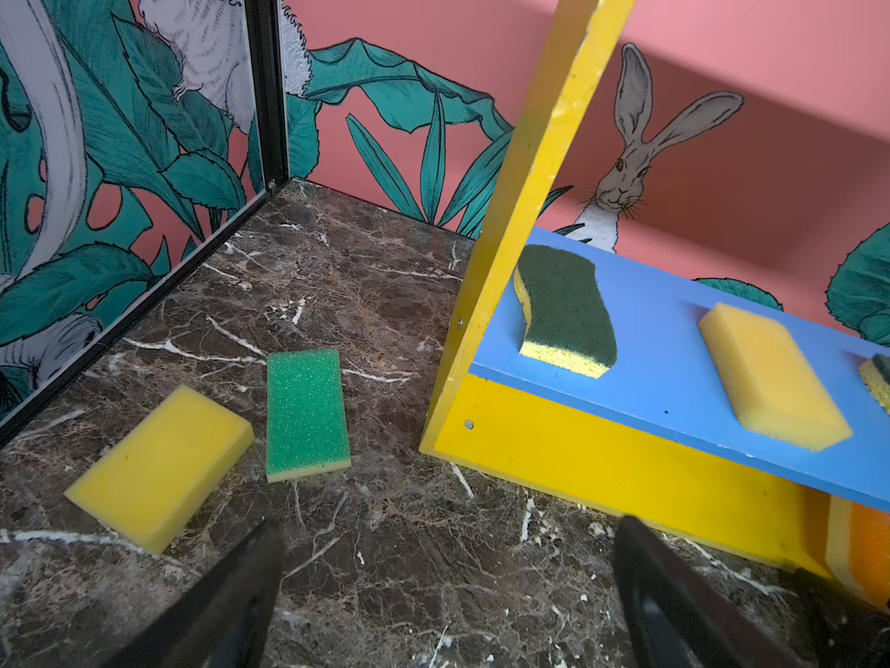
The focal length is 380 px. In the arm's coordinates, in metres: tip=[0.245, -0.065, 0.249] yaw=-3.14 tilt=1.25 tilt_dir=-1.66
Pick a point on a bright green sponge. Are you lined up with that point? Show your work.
Bright green sponge: at (305, 395)
Where the gripper would land if it went straight down: (350, 652)
Gap right in the image ≈ -0.072 m
Gap up in the image ≈ 0.174 m
Image right, in the arm's axes = (cos(yaw), sin(yaw)) = (cos(-3.14), sin(-3.14)) = (-1.000, -0.002)
Image up, in the arm's axes = (-sin(yaw), cos(yaw)) = (0.002, -1.000)
Move = gap right · image right + gap up · image up = -0.072 · (-1.000, -0.002) + 0.174 · (0.002, -1.000) = (0.072, -0.174) m
Goal = tip + move = (0.245, -0.065) + (0.072, -0.174) = (0.317, -0.239) m
Distance to move = √(0.072² + (-0.174)²) = 0.188 m
Lined up (within 0.02 m)? 0.188 ≥ 0.02, so no
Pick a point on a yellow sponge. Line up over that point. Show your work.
Yellow sponge: at (784, 404)
Where the gripper would land if it went straight down: (350, 652)
Gap right in the image ≈ 0.276 m
Gap up in the image ≈ 0.119 m
Image right, in the arm's axes = (cos(yaw), sin(yaw)) = (cos(-3.14), sin(-3.14)) = (-1.000, -0.002)
Image up, in the arm's axes = (-sin(yaw), cos(yaw)) = (0.002, -1.000)
Move = gap right · image right + gap up · image up = 0.276 · (-1.000, -0.002) + 0.119 · (0.002, -1.000) = (-0.276, -0.120) m
Goal = tip + move = (0.245, -0.065) + (-0.276, -0.120) = (-0.031, -0.185) m
Distance to move = √((-0.276)² + (-0.120)²) = 0.301 m
Already lined up (within 0.02 m)? 0.301 ≥ 0.02, so no
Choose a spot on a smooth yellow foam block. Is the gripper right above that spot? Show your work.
Smooth yellow foam block: at (142, 490)
Where the gripper would land if it went straight down: (350, 652)
Gap right in the image ≈ -0.163 m
Gap up in the image ≈ 0.080 m
Image right, in the arm's axes = (cos(yaw), sin(yaw)) = (cos(-3.14), sin(-3.14)) = (-1.000, -0.002)
Image up, in the arm's axes = (-sin(yaw), cos(yaw)) = (0.002, -1.000)
Move = gap right · image right + gap up · image up = -0.163 · (-1.000, -0.002) + 0.080 · (0.002, -1.000) = (0.163, -0.080) m
Goal = tip + move = (0.245, -0.065) + (0.163, -0.080) = (0.408, -0.145) m
Distance to move = √(0.163² + (-0.080)²) = 0.182 m
Lined up (within 0.02 m)? 0.182 ≥ 0.02, so no
